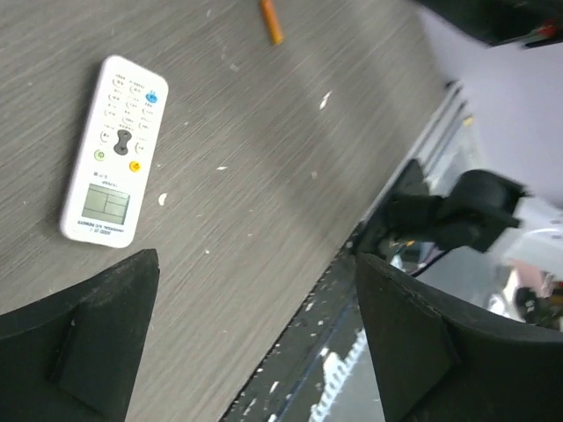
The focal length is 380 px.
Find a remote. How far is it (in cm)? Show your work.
Position in the image: (120, 132)
Edge pixels: (94, 243), (135, 65)
Span in the image = sqrt((135 - 94)^2 + (243 - 65)^2) = 183 px
Physical span ≈ 13.0 cm
Distance from the camera = focal length * physical span / span in the image = 380 * 13.0 / 183 = 27.0 cm
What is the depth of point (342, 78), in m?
0.461
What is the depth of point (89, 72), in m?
0.272
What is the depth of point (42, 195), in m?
0.254
